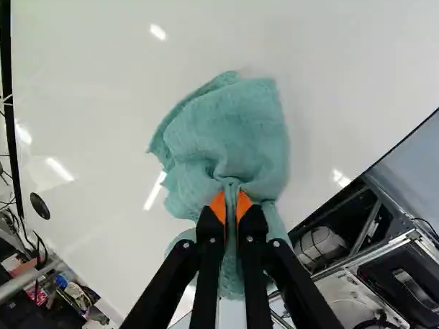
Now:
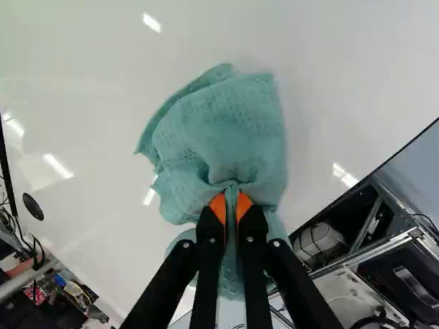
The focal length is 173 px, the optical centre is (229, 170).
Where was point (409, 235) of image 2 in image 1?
[407, 237]
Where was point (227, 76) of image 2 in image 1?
[233, 81]
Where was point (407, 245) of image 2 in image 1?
[406, 247]
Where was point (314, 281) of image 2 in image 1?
[315, 283]
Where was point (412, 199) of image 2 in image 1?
[412, 204]
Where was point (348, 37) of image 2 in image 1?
[341, 49]
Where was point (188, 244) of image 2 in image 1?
on the gripper
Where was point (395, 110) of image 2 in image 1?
[385, 113]
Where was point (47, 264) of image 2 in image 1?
[50, 264]
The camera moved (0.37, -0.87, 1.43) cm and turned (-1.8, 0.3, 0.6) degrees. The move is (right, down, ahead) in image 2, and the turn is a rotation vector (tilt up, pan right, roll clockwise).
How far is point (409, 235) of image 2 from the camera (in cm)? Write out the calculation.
Match in image 1: (407, 237)
Lens distortion: too large to triangulate
Depth ≈ 36.1 cm
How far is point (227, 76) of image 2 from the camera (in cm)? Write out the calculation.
Match in image 1: (233, 81)
Lens distortion: small
With the camera's turn undone = (233, 81) rotated by (1.8, -0.3, -0.6) degrees = (231, 74)
Parallax in x = 231 - 227 = 4 px, too small to triangulate
Depth ≈ 16.7 cm
